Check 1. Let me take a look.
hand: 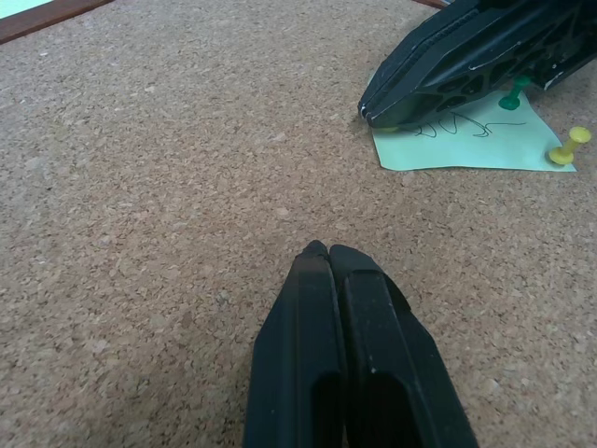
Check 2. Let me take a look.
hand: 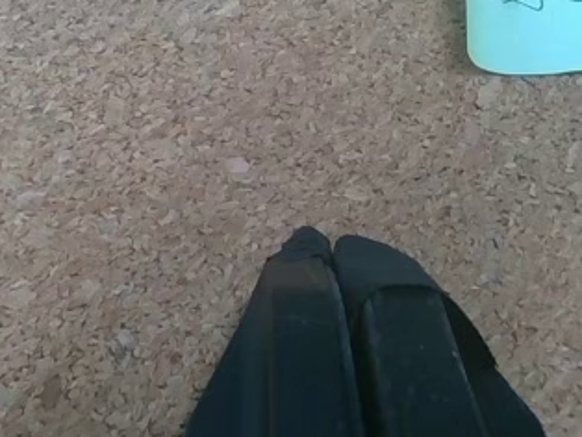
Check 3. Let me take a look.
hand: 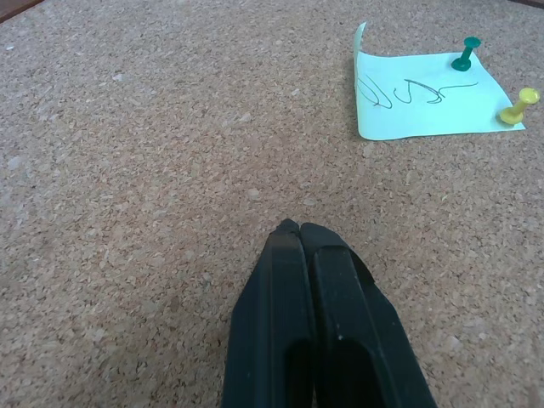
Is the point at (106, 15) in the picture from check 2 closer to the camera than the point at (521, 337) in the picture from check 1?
no
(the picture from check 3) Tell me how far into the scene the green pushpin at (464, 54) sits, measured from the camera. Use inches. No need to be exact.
6 inches
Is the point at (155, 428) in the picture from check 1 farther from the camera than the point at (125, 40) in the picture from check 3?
no
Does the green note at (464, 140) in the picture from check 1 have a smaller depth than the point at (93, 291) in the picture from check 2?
no
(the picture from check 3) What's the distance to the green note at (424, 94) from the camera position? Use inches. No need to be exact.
6 inches
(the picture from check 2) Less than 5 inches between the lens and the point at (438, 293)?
yes
